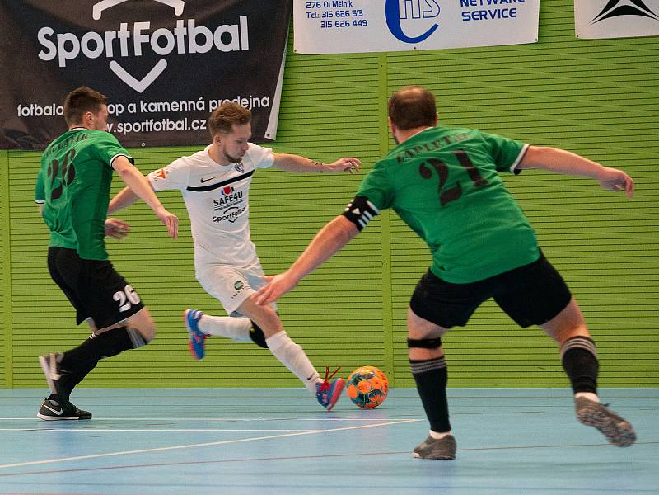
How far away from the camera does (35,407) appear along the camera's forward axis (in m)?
18.3

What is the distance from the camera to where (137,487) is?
9.09 meters

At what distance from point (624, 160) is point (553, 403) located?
3447 mm

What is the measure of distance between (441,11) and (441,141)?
10268 millimetres

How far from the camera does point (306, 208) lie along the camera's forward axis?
21109mm

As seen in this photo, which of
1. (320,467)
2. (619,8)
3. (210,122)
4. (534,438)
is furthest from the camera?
(619,8)

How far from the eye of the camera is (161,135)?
70.9 ft

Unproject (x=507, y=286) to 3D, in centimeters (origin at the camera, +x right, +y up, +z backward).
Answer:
(79, -17, -1009)

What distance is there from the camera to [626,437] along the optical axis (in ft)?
30.1

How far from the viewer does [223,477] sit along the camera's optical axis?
9.73m

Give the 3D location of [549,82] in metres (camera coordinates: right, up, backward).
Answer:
(1.94, 1.45, -20.05)

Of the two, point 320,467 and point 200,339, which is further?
point 200,339

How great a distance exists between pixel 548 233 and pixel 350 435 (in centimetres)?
747

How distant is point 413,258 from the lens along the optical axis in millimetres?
20703

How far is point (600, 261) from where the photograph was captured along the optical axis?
1991cm

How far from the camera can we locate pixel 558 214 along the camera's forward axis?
65.7 ft

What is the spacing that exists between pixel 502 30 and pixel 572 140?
116 cm

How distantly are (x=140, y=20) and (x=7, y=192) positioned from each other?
228cm

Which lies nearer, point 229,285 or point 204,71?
point 229,285

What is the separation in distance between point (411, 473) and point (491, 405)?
7.12m

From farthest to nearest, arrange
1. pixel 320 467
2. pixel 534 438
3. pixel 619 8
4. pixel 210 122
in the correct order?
1. pixel 619 8
2. pixel 210 122
3. pixel 534 438
4. pixel 320 467

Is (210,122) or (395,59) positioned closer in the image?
(210,122)

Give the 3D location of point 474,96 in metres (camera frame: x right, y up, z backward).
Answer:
(1.29, 1.35, -20.41)
